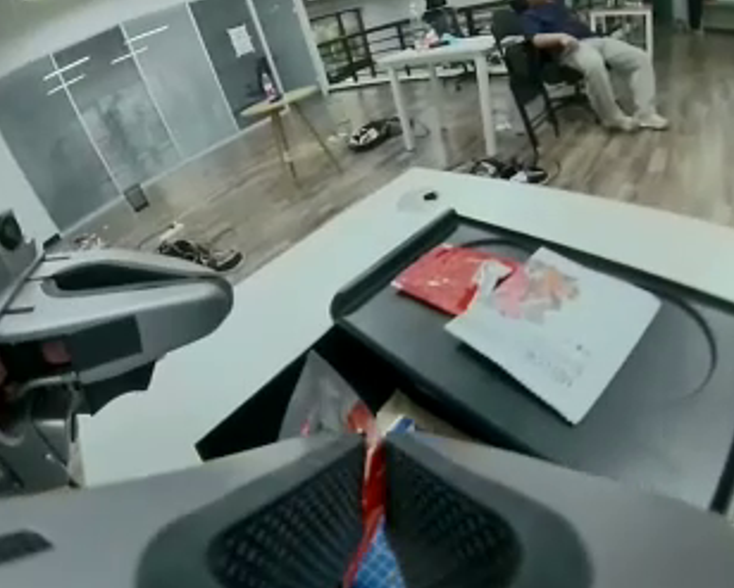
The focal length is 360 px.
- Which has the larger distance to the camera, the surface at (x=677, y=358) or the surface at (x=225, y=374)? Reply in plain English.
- Between the surface at (x=677, y=358) and the surface at (x=225, y=374), the greater distance from the camera belongs to the surface at (x=225, y=374).
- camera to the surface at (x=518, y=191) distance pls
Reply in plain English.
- In this image, the depth of the surface at (x=518, y=191) is roughly 43.4 cm.
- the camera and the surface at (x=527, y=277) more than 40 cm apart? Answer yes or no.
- No.
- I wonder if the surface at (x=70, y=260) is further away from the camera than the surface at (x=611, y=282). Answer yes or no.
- No.
